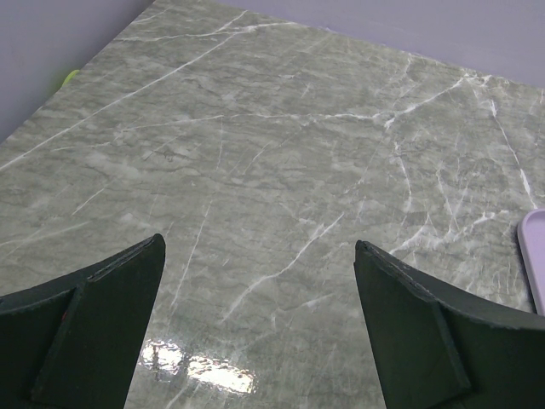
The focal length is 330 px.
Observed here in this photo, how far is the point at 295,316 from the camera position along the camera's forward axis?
0.225 m

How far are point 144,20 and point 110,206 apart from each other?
0.898ft

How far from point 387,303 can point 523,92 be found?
17.79 inches

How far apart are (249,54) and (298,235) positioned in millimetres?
245

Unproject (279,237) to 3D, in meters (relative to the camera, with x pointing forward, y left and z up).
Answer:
(0.258, -0.007, -0.024)

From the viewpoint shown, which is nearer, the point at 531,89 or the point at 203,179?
the point at 203,179

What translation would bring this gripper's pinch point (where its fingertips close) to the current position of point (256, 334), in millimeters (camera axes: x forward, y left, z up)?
(67, 4, -65)

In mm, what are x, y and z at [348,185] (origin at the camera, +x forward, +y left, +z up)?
(295, -69, 19)

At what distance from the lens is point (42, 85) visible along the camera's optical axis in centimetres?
32.5

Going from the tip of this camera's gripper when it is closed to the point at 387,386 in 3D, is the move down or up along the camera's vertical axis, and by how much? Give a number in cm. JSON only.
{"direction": "down", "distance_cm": 4.0}

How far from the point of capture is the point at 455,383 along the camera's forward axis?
0.067 m

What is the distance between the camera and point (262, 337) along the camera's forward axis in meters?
0.215

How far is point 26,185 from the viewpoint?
0.846 ft

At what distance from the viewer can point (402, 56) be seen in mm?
428

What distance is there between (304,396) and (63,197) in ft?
0.739

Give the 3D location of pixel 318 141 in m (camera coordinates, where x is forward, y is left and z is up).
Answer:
(0.322, -0.045, 0.062)

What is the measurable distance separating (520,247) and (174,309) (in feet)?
0.907

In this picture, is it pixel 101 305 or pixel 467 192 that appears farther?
pixel 467 192

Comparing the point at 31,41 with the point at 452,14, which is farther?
the point at 452,14

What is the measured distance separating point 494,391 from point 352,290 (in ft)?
0.602

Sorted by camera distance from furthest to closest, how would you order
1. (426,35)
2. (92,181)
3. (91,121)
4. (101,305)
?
(426,35), (91,121), (92,181), (101,305)

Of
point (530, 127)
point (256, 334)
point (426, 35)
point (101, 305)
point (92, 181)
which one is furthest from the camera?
point (426, 35)

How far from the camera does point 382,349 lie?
0.362 feet

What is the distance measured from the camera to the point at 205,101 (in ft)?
1.101

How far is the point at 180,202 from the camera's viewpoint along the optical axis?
0.266 metres

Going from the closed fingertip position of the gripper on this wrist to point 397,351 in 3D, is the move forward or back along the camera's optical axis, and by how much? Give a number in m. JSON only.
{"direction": "back", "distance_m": 0.051}

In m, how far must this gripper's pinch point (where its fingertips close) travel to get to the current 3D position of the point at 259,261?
0.098
